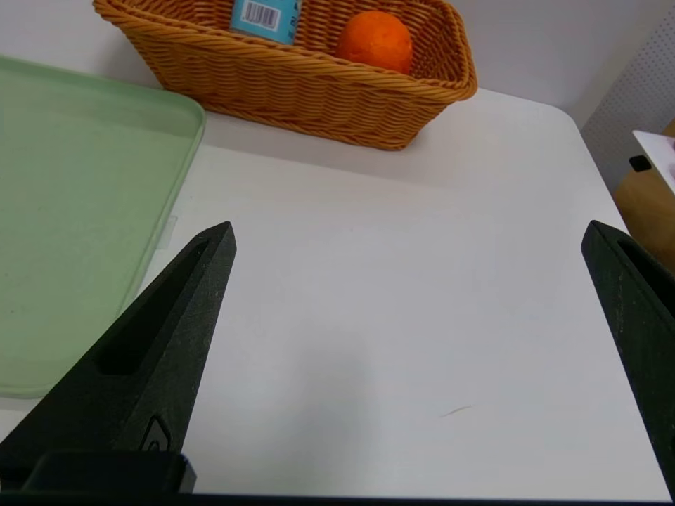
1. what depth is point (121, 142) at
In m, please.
0.368 metres
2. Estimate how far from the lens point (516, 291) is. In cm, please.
34.9 centimetres
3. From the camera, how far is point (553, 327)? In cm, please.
33.2 centimetres
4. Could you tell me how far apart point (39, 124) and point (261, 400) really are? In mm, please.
279 millimetres
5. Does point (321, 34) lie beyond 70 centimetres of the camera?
nope
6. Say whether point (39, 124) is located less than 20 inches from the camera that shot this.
yep
